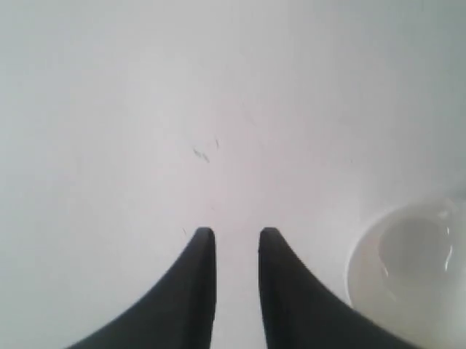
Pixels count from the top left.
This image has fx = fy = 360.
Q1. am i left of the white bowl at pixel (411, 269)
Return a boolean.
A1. true

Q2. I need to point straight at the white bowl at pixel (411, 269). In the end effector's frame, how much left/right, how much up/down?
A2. 13.9 cm right and 10.9 cm down

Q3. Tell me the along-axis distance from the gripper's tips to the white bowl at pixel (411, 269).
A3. around 13.4 cm

